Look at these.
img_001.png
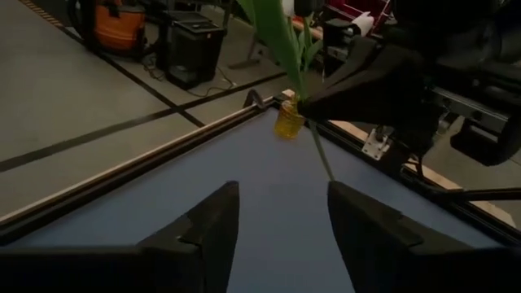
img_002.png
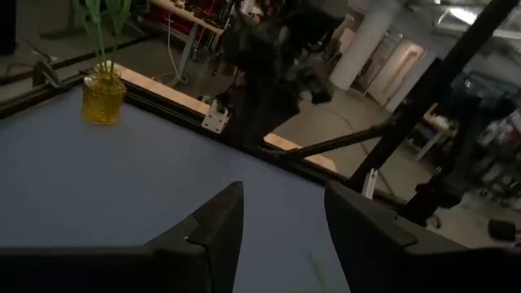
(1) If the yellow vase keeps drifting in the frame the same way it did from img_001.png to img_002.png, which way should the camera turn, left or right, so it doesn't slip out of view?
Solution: left
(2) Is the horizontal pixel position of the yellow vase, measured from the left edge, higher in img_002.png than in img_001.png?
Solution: no
